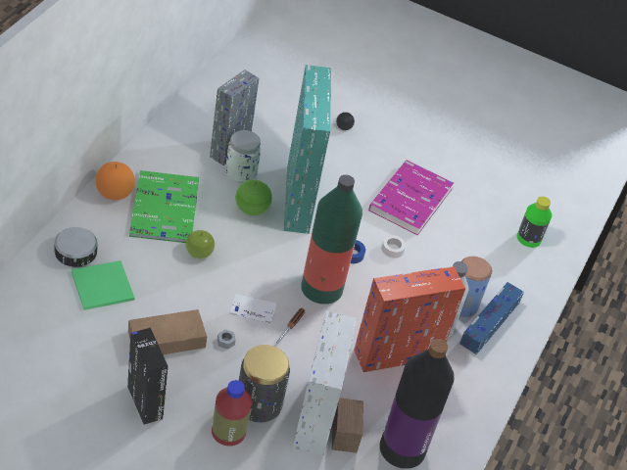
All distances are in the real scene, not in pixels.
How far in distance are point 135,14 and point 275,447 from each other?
0.919 m

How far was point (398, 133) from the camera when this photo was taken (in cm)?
288.0

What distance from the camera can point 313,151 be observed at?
2.439 metres

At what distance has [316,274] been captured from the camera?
2.428m

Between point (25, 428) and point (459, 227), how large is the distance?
41.16 inches

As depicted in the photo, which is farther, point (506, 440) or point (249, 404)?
point (506, 440)

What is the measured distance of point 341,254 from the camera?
2378mm

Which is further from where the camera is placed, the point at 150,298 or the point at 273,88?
the point at 273,88

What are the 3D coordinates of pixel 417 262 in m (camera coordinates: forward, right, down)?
(2.602, 0.222, 0.060)

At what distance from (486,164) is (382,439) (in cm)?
86.0

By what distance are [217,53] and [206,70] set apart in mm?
67

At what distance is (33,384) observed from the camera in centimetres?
225.0

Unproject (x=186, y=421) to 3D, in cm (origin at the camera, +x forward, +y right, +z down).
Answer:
(224.3, -23.3, 34.3)

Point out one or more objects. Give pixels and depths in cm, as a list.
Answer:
- jar [243, 156]: 263.2 cm
- ball [345, 120]: 282.9 cm

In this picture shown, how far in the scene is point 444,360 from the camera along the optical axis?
206.2 centimetres

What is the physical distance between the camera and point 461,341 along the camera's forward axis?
2454mm

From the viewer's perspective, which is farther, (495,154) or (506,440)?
(506,440)

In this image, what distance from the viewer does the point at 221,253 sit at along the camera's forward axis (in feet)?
8.333
